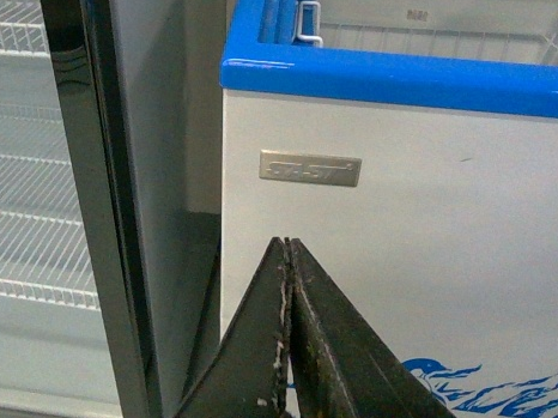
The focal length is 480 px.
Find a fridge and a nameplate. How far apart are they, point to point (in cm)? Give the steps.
Fridge: pixel (422, 171), depth ~ 33.3 cm
Nameplate: pixel (308, 169), depth ~ 34.2 cm
Difference across the image ~ 7.8 cm
Depth difference = 34.2 - 33.3 = 0.9 cm
Straight-line distance = sqrt(difference across the image**2 + depth difference**2) = sqrt(7.8**2 + 0.9**2) = 7.9 cm
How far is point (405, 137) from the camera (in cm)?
32.0
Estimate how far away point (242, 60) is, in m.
0.308
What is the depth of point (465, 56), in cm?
82.0
